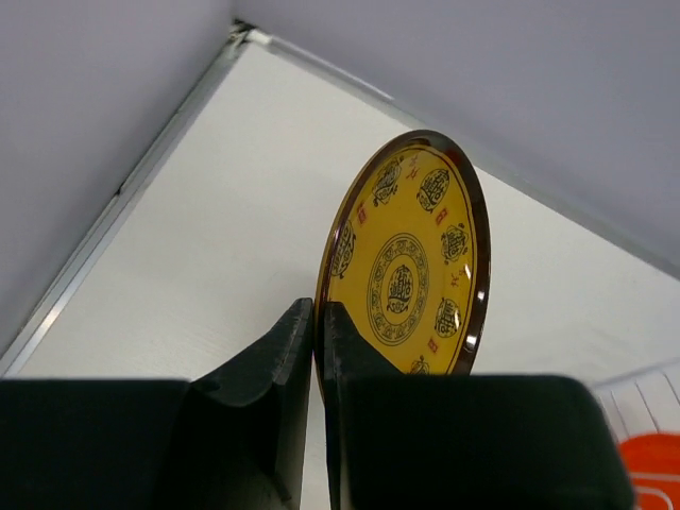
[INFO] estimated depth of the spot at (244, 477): 6.1 centimeters.
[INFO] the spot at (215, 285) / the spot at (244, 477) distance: 32.9 centimeters.
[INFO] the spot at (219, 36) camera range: 47.5 centimeters.
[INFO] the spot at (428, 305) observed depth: 20.8 centimeters.
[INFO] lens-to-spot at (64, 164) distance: 31.0 centimeters.
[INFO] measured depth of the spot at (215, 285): 37.5 centimeters.
